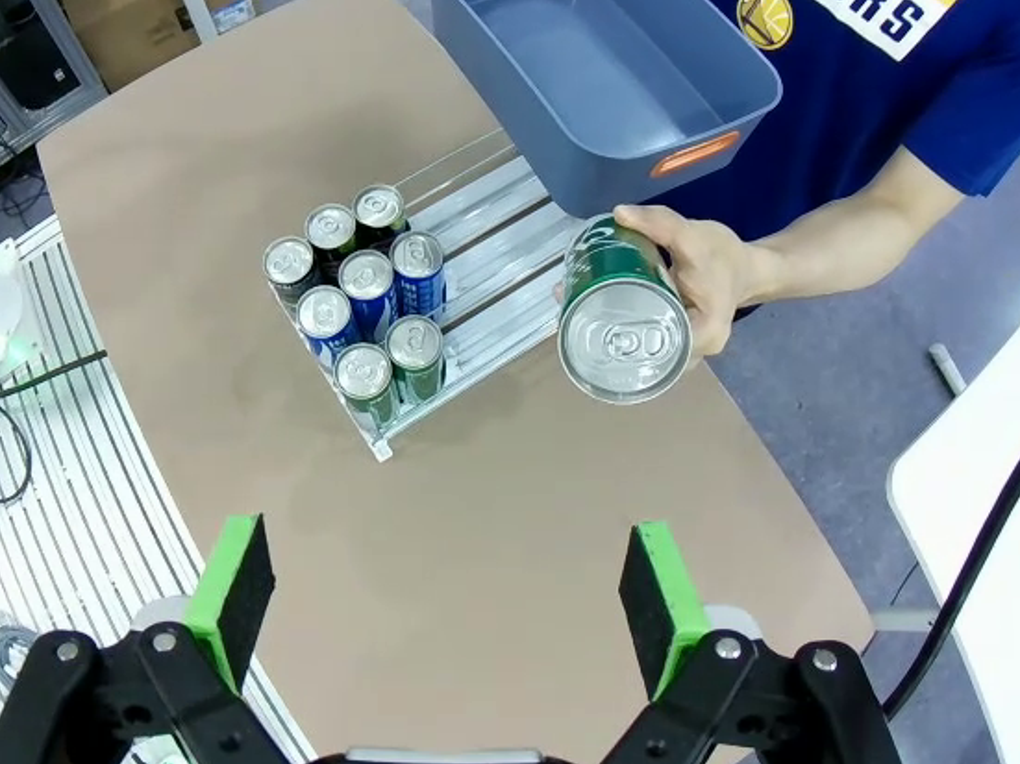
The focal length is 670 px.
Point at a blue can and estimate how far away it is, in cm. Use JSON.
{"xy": [419, 259], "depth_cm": 62.8}
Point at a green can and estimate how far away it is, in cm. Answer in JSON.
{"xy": [365, 365], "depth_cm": 59.0}
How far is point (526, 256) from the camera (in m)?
0.777
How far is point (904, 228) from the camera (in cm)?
45.7
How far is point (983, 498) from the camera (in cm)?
66.6
